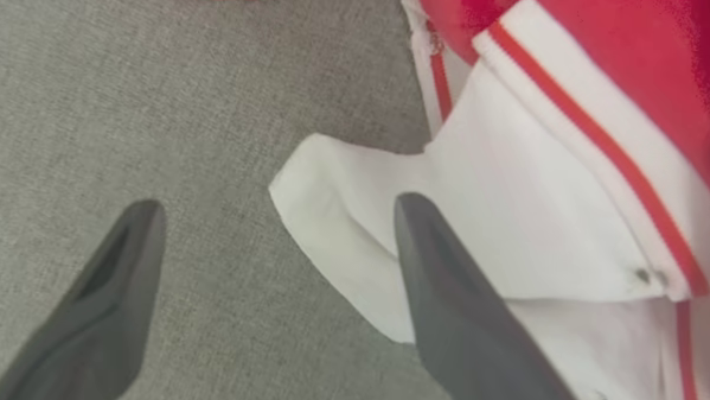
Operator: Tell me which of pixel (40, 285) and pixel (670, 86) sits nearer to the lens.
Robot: Pixel (670, 86)
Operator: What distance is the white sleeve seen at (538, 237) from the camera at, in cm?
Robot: About 13.7 centimetres
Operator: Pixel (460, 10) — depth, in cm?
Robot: About 13.5 centimetres
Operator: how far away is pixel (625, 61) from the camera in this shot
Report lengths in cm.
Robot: About 12.0 centimetres
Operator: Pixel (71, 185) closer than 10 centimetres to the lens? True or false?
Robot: False
